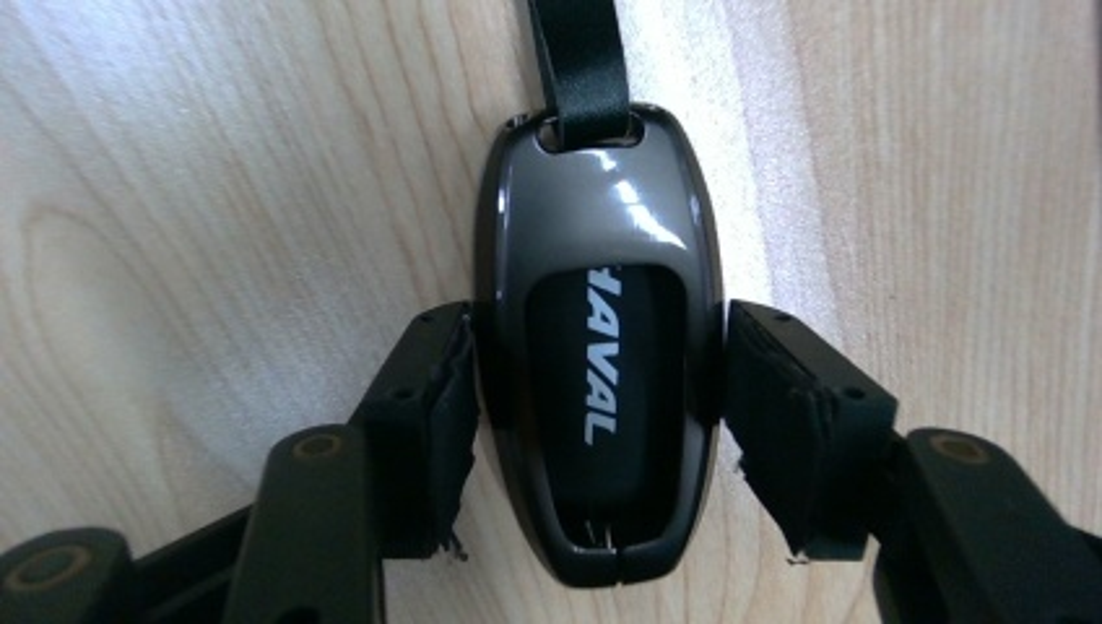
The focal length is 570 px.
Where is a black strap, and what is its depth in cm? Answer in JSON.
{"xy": [580, 61], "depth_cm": 7.6}
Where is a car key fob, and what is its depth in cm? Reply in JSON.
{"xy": [599, 323], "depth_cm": 8.3}
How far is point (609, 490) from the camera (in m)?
0.090
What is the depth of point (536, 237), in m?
0.079
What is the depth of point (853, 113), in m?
0.101
